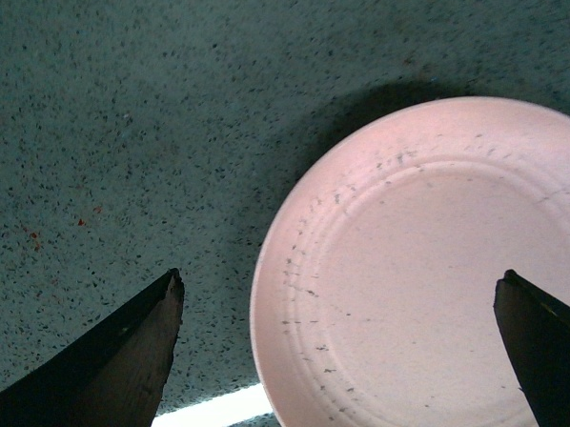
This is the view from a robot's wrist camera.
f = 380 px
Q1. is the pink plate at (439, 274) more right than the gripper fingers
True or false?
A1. true

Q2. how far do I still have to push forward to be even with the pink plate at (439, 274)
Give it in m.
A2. around 0.091 m

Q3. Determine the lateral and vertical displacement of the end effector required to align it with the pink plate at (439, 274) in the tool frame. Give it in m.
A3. 0.069 m right and 0.075 m down

